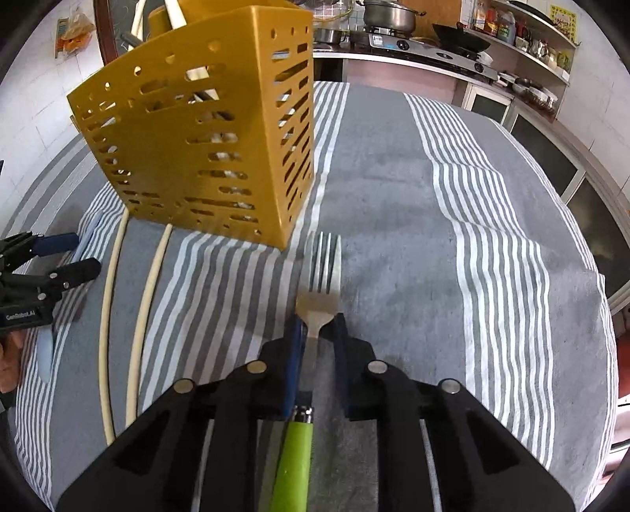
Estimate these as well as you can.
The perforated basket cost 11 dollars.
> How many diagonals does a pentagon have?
A pentagon has five diagonals.
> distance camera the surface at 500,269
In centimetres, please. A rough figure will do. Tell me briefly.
Roughly 13 centimeters.
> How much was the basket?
11 dollars
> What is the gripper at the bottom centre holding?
It is holding a fork.
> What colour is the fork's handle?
The fork's handle is green.
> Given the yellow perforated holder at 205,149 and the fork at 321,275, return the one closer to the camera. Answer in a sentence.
It's the yellow perforated holder.
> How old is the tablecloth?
The photo can't show how old the tablecloth is.
